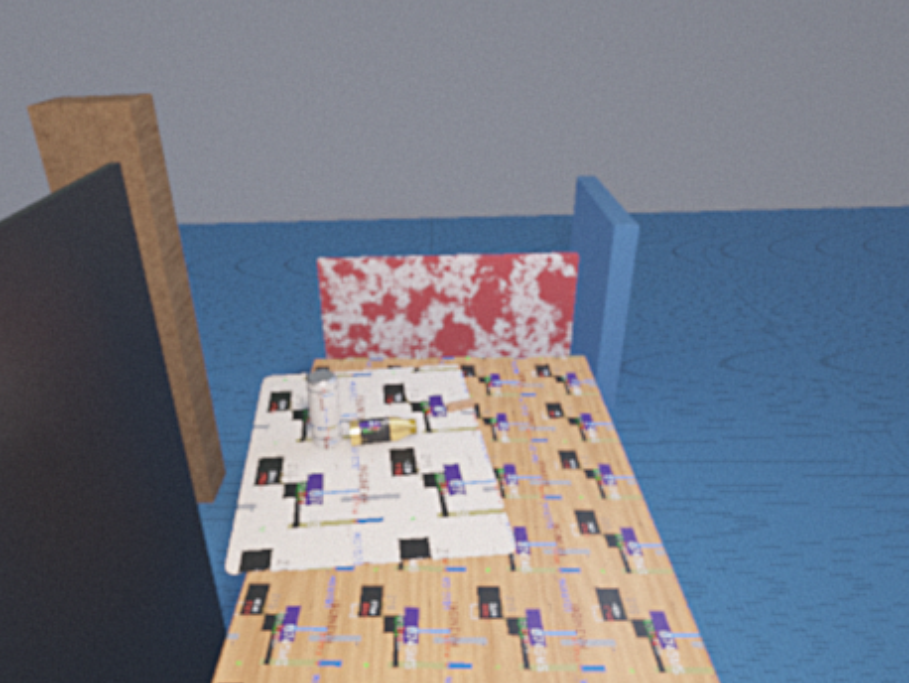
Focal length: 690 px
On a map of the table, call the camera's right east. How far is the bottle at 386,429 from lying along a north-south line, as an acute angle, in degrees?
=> 77
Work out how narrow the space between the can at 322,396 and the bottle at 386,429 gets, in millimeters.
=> 13
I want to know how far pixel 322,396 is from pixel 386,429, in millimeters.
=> 127
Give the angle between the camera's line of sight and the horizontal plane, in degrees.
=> 27
